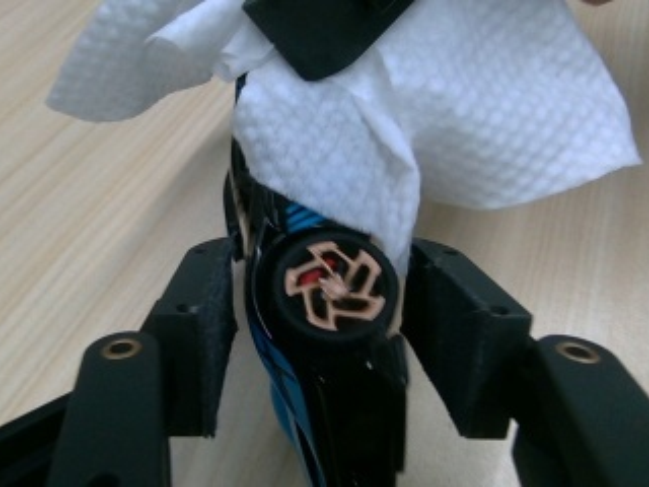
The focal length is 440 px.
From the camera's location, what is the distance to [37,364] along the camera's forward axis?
134 mm

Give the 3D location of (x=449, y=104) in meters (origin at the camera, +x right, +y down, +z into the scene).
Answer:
(0.026, -0.029, 0.095)

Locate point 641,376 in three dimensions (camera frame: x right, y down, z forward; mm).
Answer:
(87, 37, 131)

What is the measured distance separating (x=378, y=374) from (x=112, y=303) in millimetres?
112

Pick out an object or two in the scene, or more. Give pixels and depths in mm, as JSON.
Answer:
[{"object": "black-blue toy car", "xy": [319, 335], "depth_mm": 67}]

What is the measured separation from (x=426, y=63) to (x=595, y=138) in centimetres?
4.3

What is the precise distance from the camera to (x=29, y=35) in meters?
0.244

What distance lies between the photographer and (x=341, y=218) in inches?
3.00

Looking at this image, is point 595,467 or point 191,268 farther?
point 191,268

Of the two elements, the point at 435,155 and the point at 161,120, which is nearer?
the point at 435,155

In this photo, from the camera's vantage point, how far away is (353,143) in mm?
90

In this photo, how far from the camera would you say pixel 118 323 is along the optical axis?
14.1cm

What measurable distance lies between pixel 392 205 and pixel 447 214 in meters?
0.080

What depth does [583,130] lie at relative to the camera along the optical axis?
0.103 m

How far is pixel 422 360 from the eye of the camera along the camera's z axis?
9.3cm

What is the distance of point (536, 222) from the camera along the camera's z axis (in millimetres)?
161

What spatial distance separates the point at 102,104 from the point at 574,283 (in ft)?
0.480

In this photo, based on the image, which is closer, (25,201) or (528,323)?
(528,323)
